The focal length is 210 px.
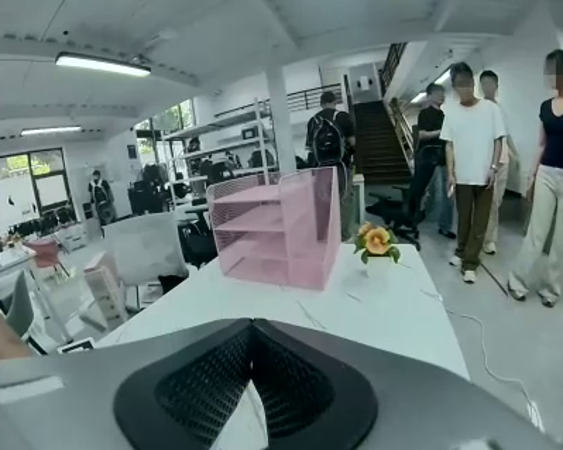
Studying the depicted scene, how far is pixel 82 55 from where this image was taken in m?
1.232

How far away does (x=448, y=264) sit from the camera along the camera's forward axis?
1.782m

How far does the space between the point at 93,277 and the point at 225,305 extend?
696 mm

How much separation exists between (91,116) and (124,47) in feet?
7.490

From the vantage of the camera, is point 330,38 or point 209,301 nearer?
point 209,301

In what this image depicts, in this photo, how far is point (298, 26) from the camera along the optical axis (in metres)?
2.223

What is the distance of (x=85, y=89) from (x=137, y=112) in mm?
1630

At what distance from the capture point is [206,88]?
331.5 centimetres

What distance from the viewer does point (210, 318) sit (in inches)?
18.18

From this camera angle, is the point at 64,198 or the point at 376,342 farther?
the point at 64,198

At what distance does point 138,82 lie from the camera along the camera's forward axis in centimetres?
279.9

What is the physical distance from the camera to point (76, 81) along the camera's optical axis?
1.964 m

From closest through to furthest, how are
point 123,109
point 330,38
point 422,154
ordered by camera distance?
1. point 422,154
2. point 330,38
3. point 123,109

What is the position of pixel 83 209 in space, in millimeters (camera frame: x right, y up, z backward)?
(-5079, 369, -4185)

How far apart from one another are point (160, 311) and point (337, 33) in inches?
145.49

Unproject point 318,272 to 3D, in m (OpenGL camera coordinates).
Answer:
(0.092, -0.119, -0.527)

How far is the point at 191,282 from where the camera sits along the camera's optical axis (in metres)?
0.622

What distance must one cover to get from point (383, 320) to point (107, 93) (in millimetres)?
4828

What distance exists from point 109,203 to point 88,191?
70.4 cm

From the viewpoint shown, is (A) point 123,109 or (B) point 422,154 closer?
(B) point 422,154

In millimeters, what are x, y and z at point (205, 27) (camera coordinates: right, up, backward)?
(-856, 2396, -1899)

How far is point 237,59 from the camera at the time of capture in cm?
294.1

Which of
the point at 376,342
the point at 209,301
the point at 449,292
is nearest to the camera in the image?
the point at 376,342
